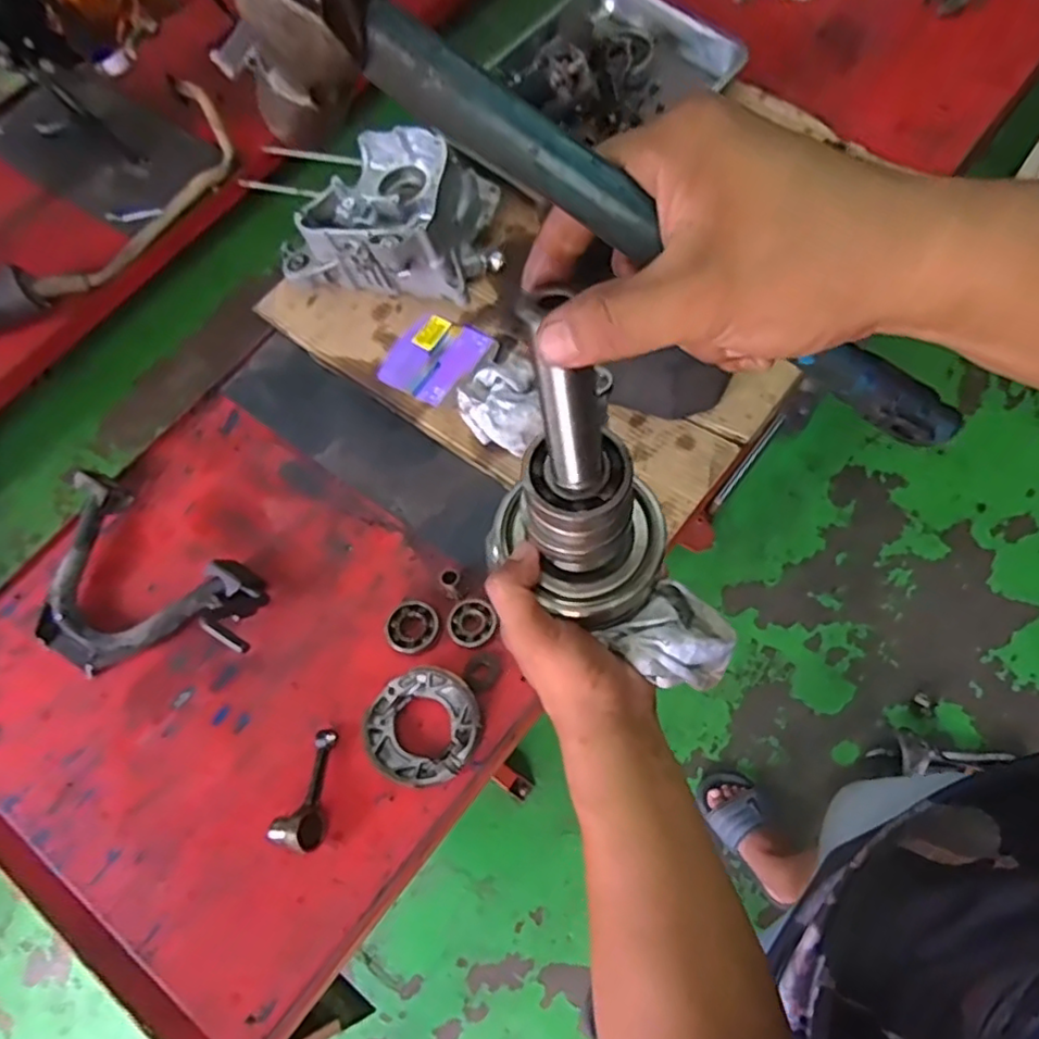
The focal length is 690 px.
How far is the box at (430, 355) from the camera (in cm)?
87.6
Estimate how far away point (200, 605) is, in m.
0.73
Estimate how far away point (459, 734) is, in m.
0.71
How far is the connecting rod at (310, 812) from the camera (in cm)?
71.2
